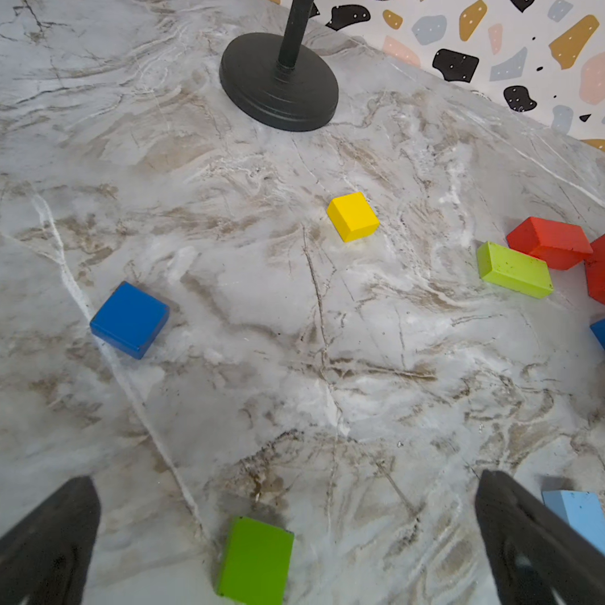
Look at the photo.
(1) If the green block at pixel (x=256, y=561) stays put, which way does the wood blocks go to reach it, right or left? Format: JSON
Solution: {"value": "left"}
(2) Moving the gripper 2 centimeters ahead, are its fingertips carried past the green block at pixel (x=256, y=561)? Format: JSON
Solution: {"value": false}
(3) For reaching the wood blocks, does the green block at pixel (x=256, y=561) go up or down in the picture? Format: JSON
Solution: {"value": "up"}
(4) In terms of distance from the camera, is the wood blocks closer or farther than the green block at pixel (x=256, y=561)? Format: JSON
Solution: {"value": "farther"}
